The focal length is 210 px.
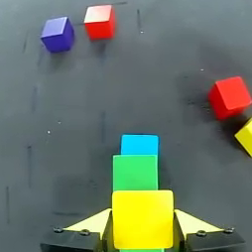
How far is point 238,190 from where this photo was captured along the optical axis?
179 mm

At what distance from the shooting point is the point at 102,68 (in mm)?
233

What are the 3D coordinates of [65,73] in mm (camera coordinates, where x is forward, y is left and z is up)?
(237, 72, 62)

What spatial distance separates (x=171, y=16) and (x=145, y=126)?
0.520ft

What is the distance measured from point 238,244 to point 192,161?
13.2cm

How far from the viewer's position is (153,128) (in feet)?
0.68

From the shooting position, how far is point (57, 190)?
0.651ft

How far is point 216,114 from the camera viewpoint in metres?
0.20

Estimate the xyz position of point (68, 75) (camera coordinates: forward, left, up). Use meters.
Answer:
(0.236, 0.068, 0.059)

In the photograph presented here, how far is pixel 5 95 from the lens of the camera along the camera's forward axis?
9.42 inches

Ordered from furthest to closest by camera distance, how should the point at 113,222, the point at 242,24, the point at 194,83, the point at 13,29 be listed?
the point at 13,29
the point at 242,24
the point at 194,83
the point at 113,222

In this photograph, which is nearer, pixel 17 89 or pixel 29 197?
pixel 29 197

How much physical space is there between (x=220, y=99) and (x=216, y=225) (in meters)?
0.12

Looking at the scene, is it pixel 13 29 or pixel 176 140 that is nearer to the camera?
pixel 176 140

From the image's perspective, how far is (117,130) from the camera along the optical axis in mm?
211

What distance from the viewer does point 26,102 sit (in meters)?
0.23

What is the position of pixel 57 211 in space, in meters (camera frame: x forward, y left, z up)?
(0.192, 0.070, -0.086)

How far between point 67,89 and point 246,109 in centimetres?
20.3

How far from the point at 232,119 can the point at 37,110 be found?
21.7cm

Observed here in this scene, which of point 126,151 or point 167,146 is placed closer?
point 126,151

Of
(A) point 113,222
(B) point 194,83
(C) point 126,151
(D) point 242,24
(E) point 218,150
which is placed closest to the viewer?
(A) point 113,222

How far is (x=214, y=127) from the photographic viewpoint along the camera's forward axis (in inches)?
7.90

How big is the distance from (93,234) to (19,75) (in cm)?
23.9
